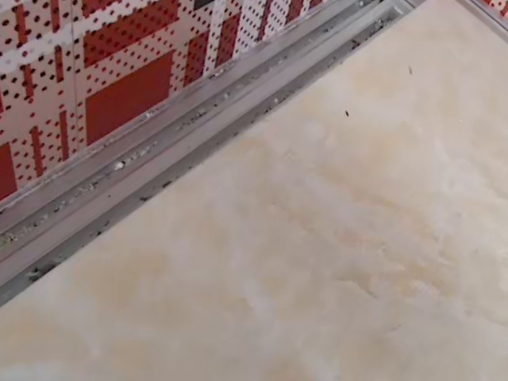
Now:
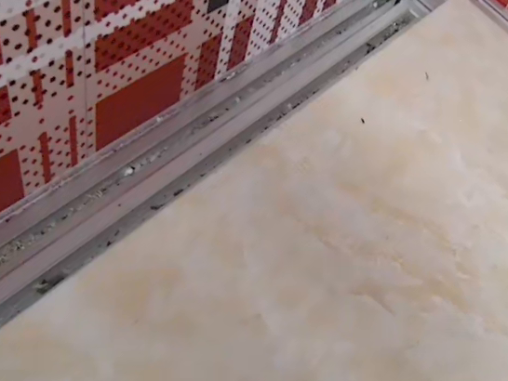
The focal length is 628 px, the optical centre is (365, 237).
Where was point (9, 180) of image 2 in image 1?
[2, 173]
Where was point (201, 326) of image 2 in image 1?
[188, 310]
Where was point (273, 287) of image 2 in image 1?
[258, 273]
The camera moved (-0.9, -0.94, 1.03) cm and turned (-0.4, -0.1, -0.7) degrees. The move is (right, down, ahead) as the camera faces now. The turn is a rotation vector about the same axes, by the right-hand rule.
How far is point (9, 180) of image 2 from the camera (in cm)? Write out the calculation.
Same point in image 1: (2, 173)
Lens distortion: small
Without the rotation = (2, 173) rotated by (0.4, 0.1, 0.7) degrees = (4, 164)
Disparity in y = 164 - 180 = -16 px
Pixels from centre = 164 - 237 = -73 px
Depth = (focal length × move down - pixels from centre × move ahead) / disparity = (628 × (-0.94) - (-73) × 1.03) / (-16) = (-590.32 - (-75.19)) / (-16) = -515.13 / (-16) = 32.2 cm
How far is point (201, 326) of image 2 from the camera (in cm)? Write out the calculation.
Same point in image 1: (188, 310)
Lens distortion: small, but non-square pixels can throw off triangulation
Depth by eye ≈ 30.0 cm
